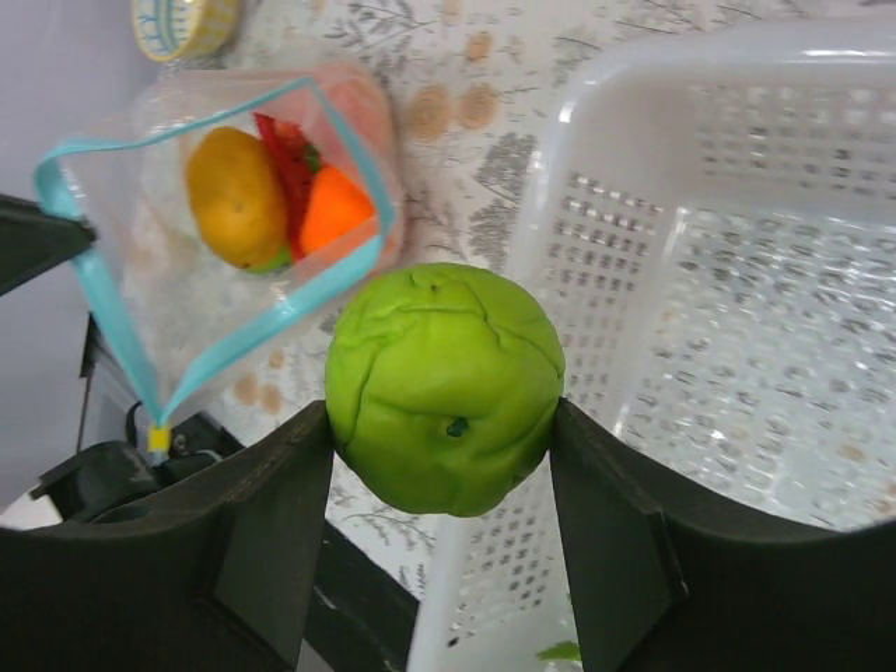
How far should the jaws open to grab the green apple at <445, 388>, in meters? 0.056 meters
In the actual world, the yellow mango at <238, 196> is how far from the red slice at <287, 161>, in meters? 0.053 meters
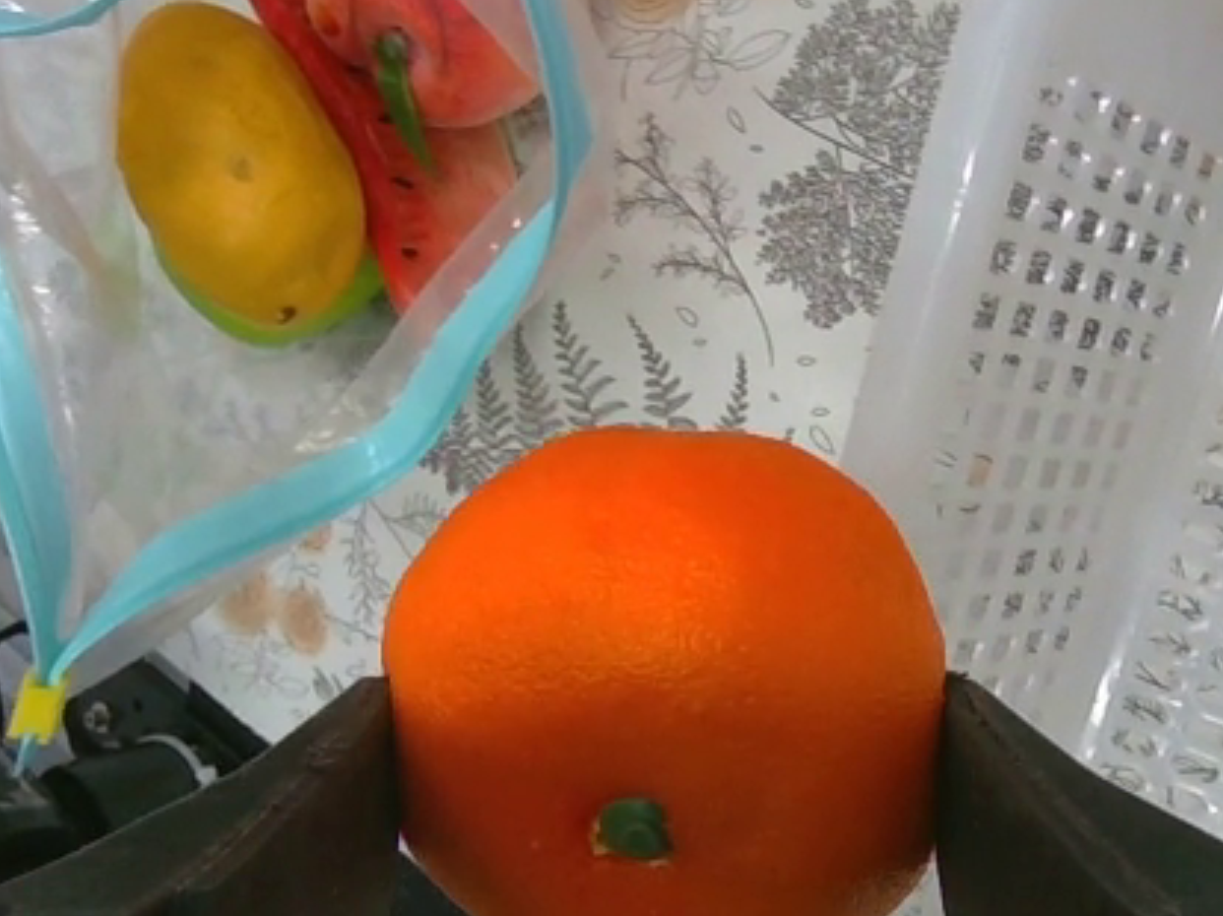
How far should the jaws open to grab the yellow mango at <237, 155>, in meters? 0.057 meters
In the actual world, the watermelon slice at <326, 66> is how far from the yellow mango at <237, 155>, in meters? 0.051 meters
